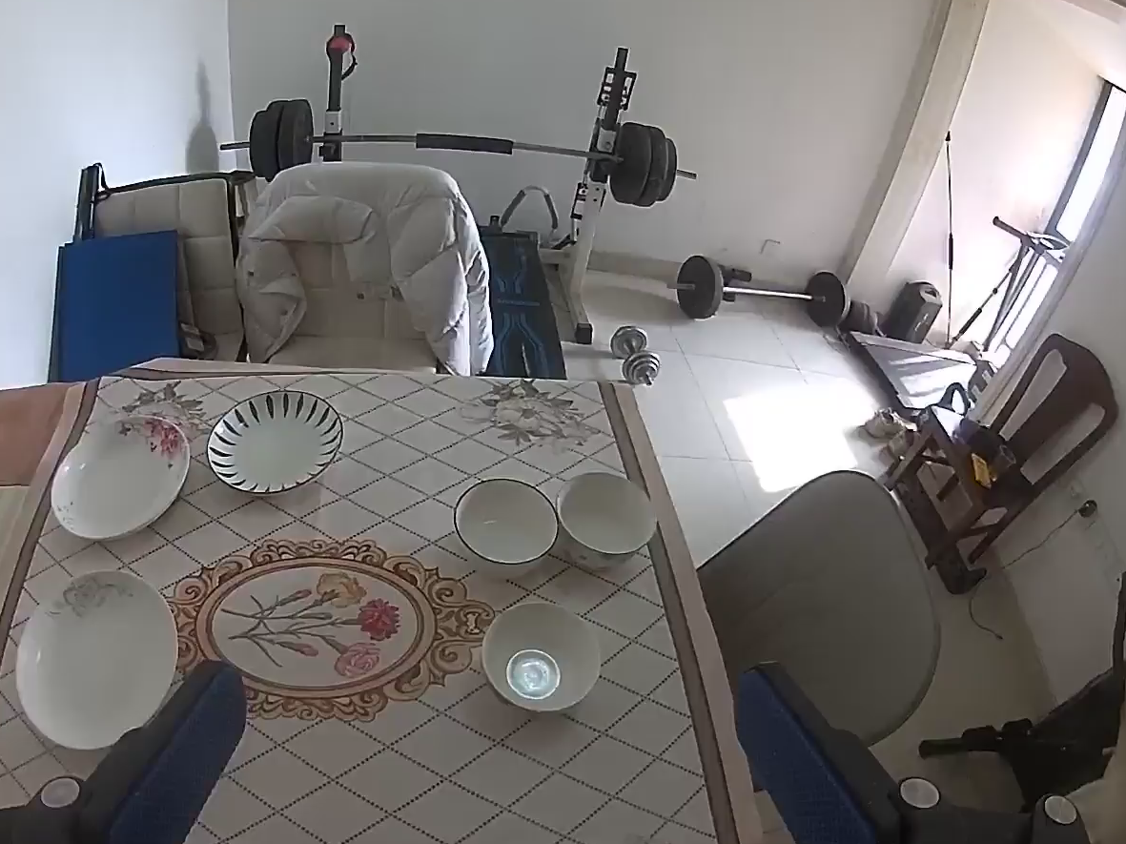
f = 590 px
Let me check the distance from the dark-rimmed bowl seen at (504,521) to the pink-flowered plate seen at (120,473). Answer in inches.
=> 20.6
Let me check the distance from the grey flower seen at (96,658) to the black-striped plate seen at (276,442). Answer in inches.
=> 14.5
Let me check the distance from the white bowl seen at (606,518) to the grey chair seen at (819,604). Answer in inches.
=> 12.9
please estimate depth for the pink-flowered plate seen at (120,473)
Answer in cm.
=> 68.8
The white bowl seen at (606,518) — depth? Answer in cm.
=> 68.7
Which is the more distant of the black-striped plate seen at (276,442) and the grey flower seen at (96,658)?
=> black-striped plate
